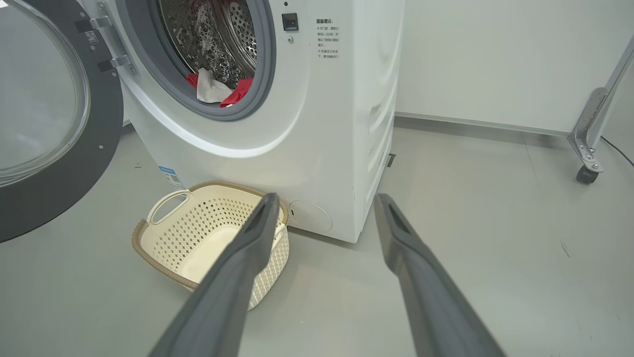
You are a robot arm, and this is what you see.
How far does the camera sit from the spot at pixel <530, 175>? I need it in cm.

74.1cm.

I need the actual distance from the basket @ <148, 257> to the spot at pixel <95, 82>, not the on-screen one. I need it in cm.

35.7cm.

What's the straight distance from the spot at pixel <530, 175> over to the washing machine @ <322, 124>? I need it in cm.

74.6cm.

